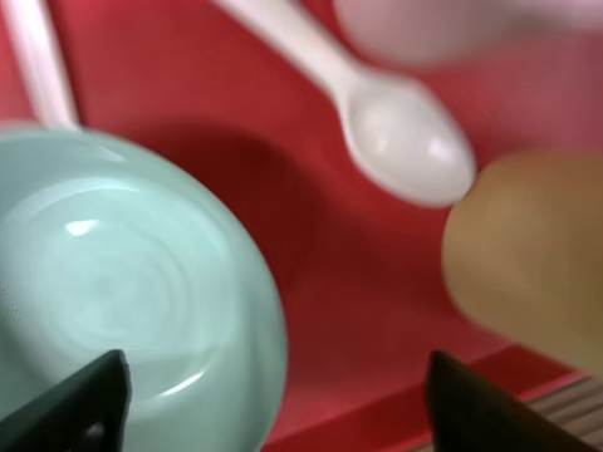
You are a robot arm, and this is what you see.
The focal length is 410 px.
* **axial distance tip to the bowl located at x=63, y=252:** 2.0 in
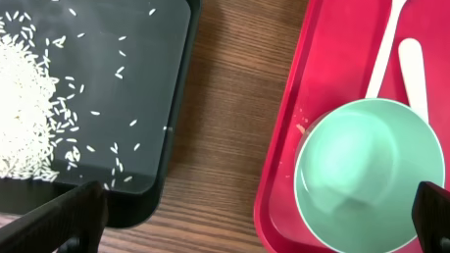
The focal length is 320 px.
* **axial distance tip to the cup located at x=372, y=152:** 6.1 in
